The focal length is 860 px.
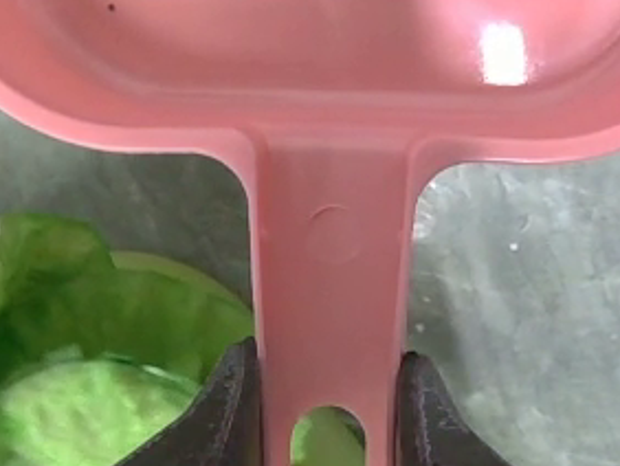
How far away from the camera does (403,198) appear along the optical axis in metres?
0.133

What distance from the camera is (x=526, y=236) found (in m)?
0.282

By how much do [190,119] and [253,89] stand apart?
20 millimetres

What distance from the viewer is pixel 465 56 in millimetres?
159

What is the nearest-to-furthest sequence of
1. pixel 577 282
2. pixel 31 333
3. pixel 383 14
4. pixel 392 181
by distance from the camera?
pixel 392 181
pixel 383 14
pixel 31 333
pixel 577 282

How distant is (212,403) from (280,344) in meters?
0.023

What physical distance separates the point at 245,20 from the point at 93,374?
75mm

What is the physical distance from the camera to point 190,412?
4.45 inches

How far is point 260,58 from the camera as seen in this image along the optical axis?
15.5 centimetres

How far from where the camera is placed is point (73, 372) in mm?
173

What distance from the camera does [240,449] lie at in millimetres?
102

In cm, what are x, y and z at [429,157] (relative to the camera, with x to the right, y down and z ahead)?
(1.8, -1.2, 13.1)

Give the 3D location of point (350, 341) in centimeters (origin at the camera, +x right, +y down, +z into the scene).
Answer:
(0.7, 1.8, 13.8)

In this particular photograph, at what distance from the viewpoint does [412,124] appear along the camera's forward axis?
0.447 feet

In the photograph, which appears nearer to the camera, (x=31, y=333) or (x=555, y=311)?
(x=31, y=333)

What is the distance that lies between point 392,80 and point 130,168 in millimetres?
166

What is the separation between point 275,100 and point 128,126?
2.8 centimetres

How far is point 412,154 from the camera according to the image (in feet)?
0.431

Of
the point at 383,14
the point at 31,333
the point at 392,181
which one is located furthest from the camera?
the point at 31,333

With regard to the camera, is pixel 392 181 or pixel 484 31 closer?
pixel 392 181

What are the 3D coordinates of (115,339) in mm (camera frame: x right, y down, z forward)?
(-49, 27, 221)

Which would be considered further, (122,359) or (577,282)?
(577,282)

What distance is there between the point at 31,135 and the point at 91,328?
11.4 cm
